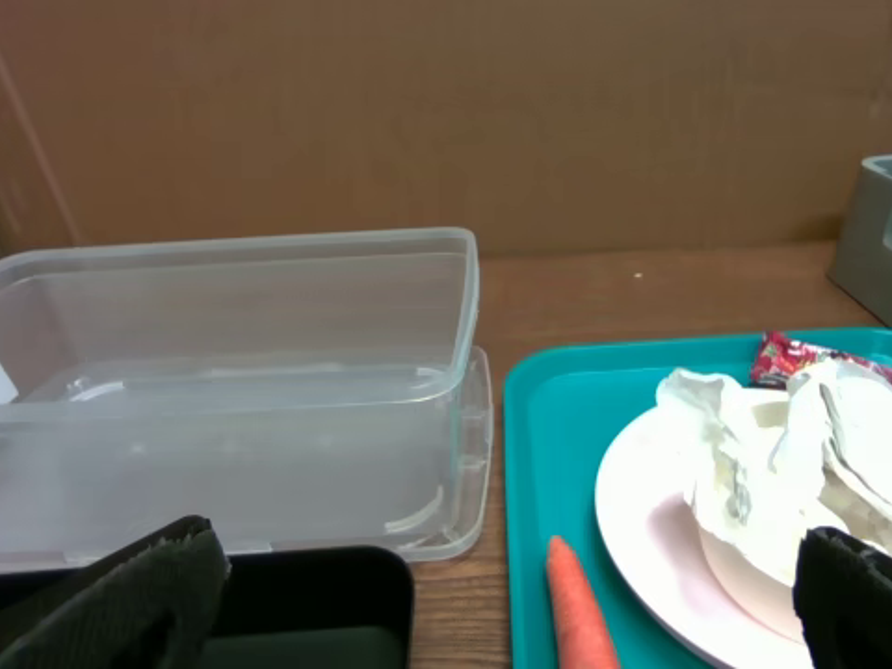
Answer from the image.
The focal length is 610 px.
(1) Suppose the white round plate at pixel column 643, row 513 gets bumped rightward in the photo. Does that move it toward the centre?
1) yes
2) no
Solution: 2
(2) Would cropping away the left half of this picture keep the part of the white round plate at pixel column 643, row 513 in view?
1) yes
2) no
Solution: 1
